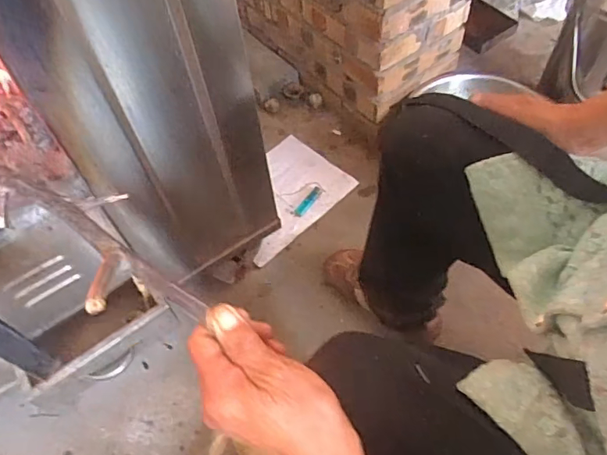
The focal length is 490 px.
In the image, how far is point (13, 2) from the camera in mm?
387

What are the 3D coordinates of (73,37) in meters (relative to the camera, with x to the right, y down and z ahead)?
(-0.209, -0.174, 0.438)

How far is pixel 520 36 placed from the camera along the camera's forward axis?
3.916 ft

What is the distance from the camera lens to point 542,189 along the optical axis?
46.7 centimetres

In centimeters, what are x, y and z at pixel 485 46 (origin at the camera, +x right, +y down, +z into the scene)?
(41.2, -41.1, 107.9)

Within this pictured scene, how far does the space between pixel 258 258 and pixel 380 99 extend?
0.39 meters

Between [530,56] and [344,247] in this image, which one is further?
[530,56]

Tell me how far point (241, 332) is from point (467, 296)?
0.67 meters

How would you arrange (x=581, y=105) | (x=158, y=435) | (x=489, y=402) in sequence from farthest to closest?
(x=158, y=435) → (x=581, y=105) → (x=489, y=402)

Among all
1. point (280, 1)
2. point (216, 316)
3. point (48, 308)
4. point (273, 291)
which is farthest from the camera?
point (280, 1)

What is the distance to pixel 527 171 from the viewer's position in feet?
1.54

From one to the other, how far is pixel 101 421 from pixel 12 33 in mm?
609

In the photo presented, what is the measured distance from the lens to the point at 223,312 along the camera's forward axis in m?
0.32

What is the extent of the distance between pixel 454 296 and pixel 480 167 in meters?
0.49

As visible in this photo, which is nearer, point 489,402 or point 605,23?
point 489,402

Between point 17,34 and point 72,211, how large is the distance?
0.17m

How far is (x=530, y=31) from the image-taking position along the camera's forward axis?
1.19m

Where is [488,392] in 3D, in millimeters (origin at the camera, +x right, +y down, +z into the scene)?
(139, 123, 372)

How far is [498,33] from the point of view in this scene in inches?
43.19

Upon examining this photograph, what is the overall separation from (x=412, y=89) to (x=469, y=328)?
0.49m

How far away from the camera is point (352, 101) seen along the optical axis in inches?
40.30

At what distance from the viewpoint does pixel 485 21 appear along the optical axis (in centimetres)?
110.8

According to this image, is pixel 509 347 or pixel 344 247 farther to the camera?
pixel 344 247
